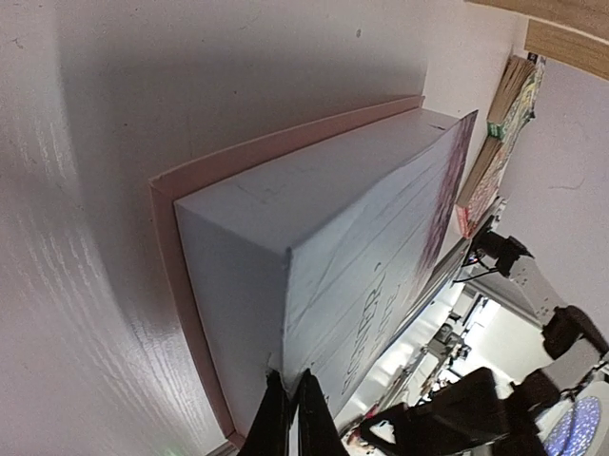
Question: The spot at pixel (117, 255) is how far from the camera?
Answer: Somewhere near 11 centimetres.

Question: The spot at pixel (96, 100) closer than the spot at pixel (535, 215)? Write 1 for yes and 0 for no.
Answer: 1

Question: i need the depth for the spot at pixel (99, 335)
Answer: It's roughly 12 centimetres from the lens.

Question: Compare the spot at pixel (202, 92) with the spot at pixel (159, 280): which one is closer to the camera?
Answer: the spot at pixel (202, 92)

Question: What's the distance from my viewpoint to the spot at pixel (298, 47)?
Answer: I'd say 12 centimetres.

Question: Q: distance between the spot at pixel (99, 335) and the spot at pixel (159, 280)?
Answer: It's about 4 centimetres.

